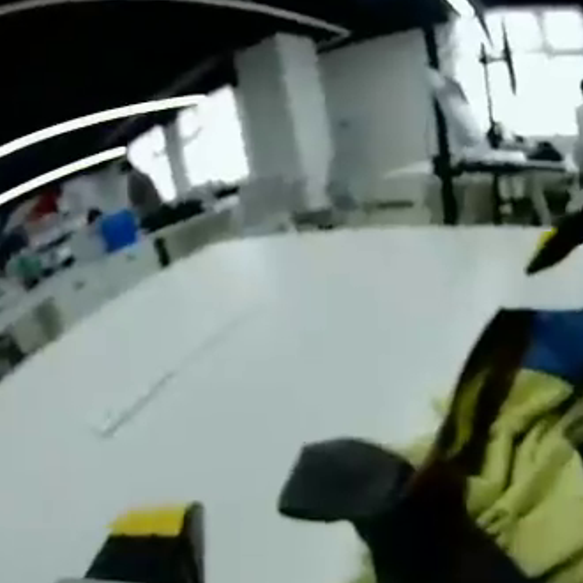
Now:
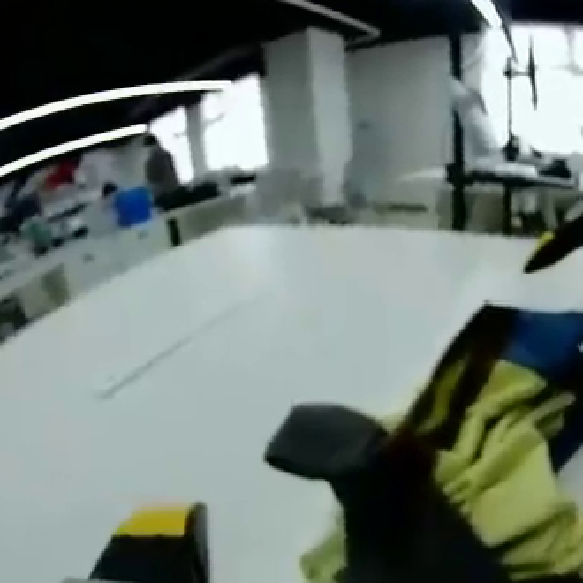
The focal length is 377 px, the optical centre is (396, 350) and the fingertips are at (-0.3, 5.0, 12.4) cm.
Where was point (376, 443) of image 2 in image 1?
[403, 481]
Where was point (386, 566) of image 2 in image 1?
out of view
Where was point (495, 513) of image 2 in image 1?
[535, 540]
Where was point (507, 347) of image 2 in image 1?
[529, 353]
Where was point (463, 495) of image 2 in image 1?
[499, 525]
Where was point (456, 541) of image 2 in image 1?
[496, 575]
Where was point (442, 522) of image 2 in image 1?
[479, 556]
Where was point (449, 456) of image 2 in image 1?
[479, 483]
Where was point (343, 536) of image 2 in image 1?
[373, 579]
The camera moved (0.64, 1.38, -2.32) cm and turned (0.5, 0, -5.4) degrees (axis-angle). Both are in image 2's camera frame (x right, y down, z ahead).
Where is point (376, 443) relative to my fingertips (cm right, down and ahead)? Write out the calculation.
Match in image 1: (403, 481)
Lens distortion: too large to triangulate
Estimated depth ≈ 18.7 cm
Right of the camera = (x − centre x) × depth / focal length = (376 − 396) × 18.7 / 377 = -1.0 cm
Down from the camera = (y − centre y) × depth / focal length = (443 − 350) × 18.7 / 377 = 4.6 cm
Offset = (right, down, depth) − fingertips = (-1.0, 4.6, 18.7) − (-0.3, 5.0, 12.4) = (-0.7, -0.4, 6.3) cm
Between the fingers? no
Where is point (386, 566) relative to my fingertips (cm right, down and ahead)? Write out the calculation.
Match in image 1: out of view, so can't triangulate
Estimated depth ≈ 16.7 cm
Right of the camera ≈ -0.5 cm
Down from the camera ≈ 10.8 cm
Offset = (right, down, depth) − fingertips = (-0.5, 10.8, 16.7) − (-0.3, 5.0, 12.4) = (-0.2, 5.8, 4.3) cm
Between the fingers? no
